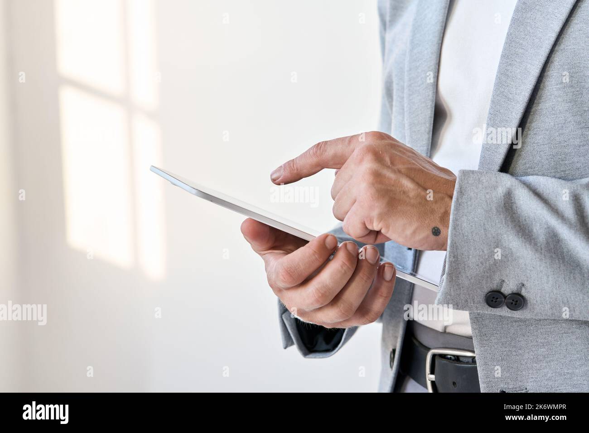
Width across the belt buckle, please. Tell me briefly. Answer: Probably around 3.4 cm.
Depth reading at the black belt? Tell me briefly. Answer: 52.3 cm or so.
